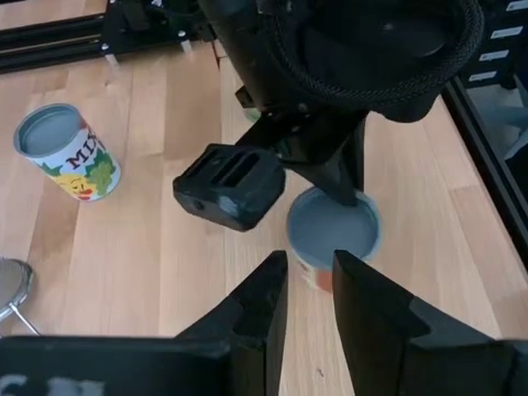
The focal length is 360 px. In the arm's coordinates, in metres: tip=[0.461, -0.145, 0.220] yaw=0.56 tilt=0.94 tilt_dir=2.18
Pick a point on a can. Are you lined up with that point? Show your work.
Can: pixel (57, 142)
Where the gripper would land if it went straight down: (307, 363)
Gap right in the picture ≈ -0.221 m
Gap up in the picture ≈ 0.181 m
Picture right, in the arm's axes = (cos(yaw), sin(yaw)) = (cos(0.56), sin(0.56)) = (0.847, 0.531)
Picture up, in the arm's axes = (-sin(yaw), cos(yaw)) = (-0.531, 0.847)
Move = gap right × picture right + gap up × picture up = -0.221 × (0.847, 0.531) + 0.181 × (-0.531, 0.847) = (-0.283, 0.036) m
Goal = tip + move = (0.461, -0.145) + (-0.283, 0.036) = (0.178, -0.109) m
Length of the move = √((-0.283)² + 0.036²) = 0.285 m
Lined up (within 0.02 m)? 0.285 ≥ 0.02, so no
